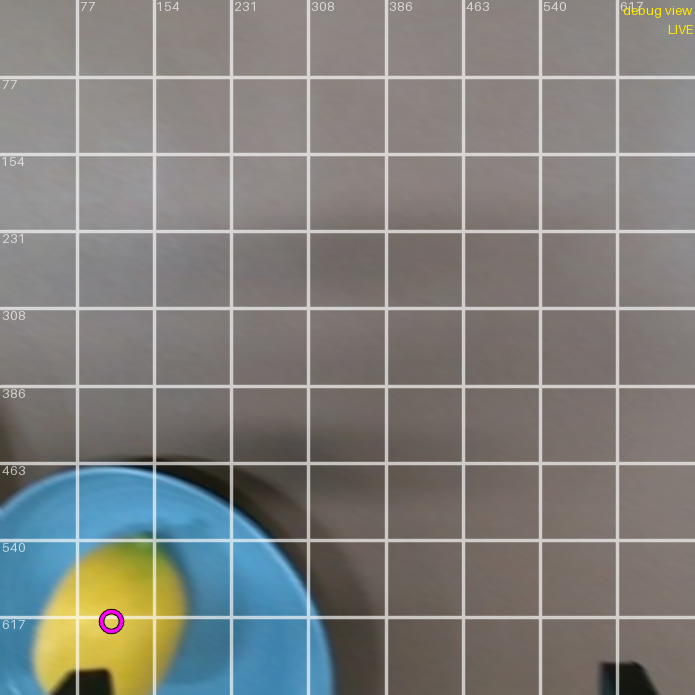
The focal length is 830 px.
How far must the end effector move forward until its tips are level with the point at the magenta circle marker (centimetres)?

19.2 cm.

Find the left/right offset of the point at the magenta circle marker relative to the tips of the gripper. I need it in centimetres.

Left: 12.1 cm.

